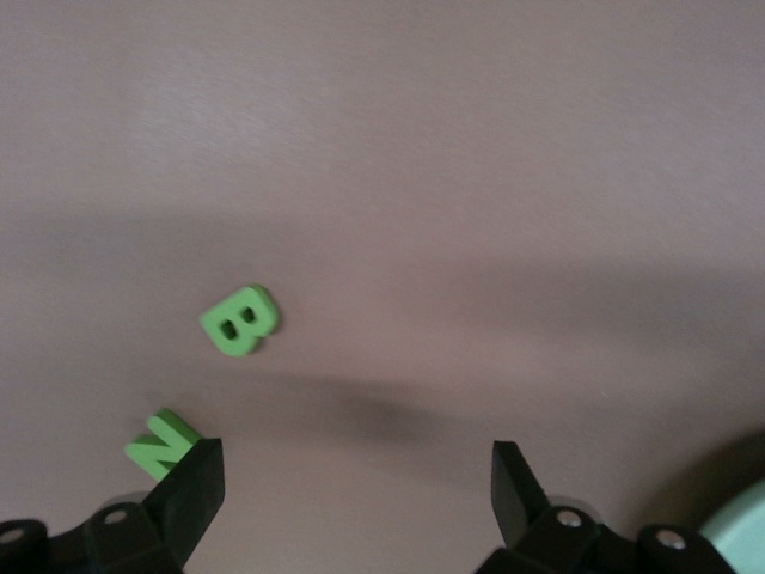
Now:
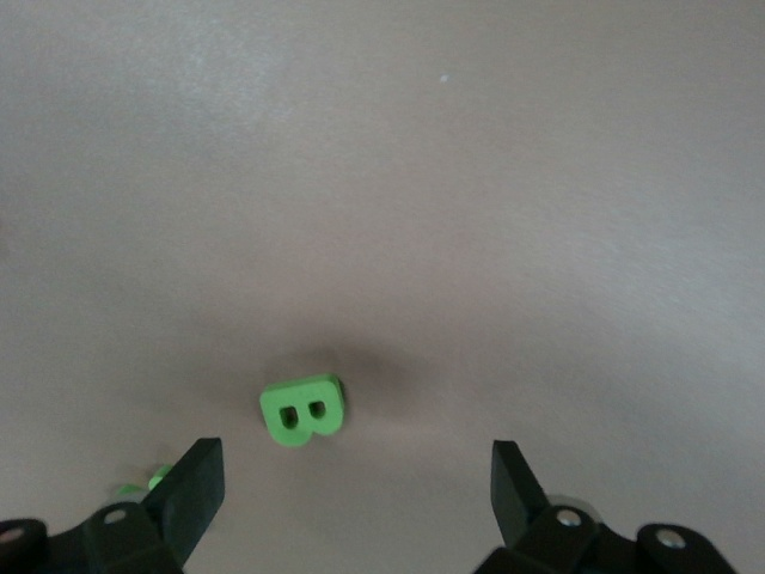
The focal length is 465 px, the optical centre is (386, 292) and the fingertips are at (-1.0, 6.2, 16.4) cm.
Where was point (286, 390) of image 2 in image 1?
[218, 307]
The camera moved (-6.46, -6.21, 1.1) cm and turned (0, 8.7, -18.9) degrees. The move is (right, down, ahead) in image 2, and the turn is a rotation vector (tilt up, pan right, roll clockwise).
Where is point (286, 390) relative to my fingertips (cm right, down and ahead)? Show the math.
Match in image 1: (218, 307)
Lens distortion: small
Without the rotation = (218, 307) rotated by (0, -8.7, 18.9) degrees = (139, 237)
Disparity in y = 237 - 390 = -153 px
Pixels from centre = 237 - 292 = -55 px
Depth = (focal length · move down - pixels from centre · move ahead) / disparity = (465 · (-6.21) - (-55) · 1.1) / (-153) = (-2887.65 - (-60.5)) / (-153) = -2827.15 / (-153) = 18.5 cm
Right of the camera = (x - centre x) · depth / focal length = (286 - 386) · 18.5 / 465 = -4.0 cm
Down from the camera = (y - centre y) · depth / focal length = (390 - 292) · 18.5 / 465 = 3.9 cm
Offset = (right, down, depth) - fingertips = (-4.0, 3.9, 18.5) - (-1.0, 6.2, 16.4) = (-3.0, -2.3, 2.1) cm
Between the fingers? no
